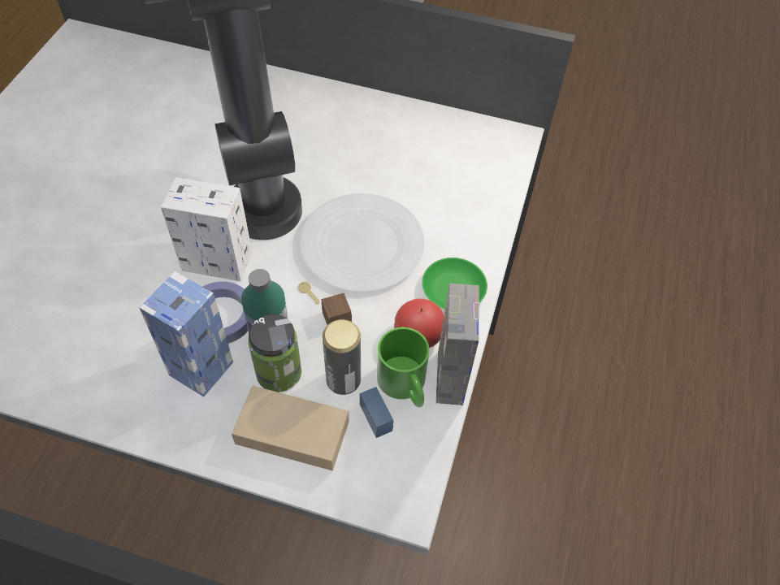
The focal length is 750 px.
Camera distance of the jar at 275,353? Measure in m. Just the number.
1.0
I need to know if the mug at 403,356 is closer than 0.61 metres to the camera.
No
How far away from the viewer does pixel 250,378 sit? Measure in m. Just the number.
1.1
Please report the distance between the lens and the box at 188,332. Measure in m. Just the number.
1.0
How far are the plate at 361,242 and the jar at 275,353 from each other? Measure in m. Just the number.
0.3
